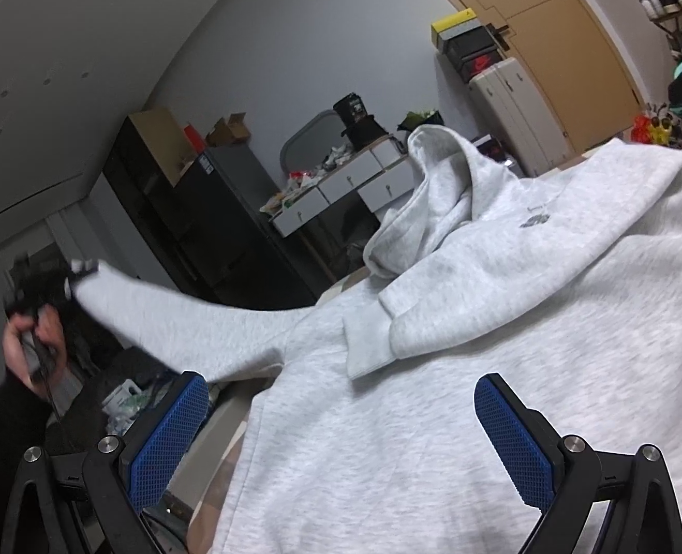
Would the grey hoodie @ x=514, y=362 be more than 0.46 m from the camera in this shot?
no
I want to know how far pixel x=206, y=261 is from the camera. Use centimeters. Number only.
236.1
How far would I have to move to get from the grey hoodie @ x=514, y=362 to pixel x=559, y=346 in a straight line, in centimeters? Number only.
3.6
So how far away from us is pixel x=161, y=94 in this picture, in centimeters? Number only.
225.1
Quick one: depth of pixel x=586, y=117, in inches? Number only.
54.6
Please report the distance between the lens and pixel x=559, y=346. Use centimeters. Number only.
18.0
